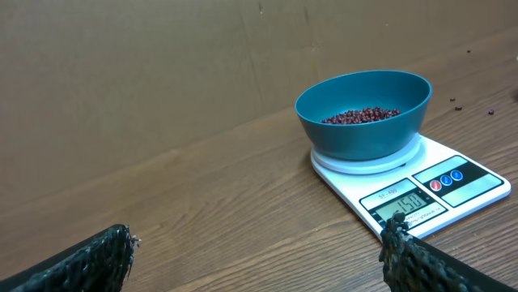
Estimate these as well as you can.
Question: Before grasping the bowl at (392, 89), should you move the gripper right?
Answer: yes

Question: Before grasping the white scale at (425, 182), should you move the gripper right?
Answer: yes

Question: Compute the distance along the gripper's forward axis from the finger tips to the white scale. Answer in cm.
Answer: 17.7 centimeters

Question: How much further along its pointing direction must the tool tip go to reach the level of the bowl, in cm?
Answer: 30.8 centimeters

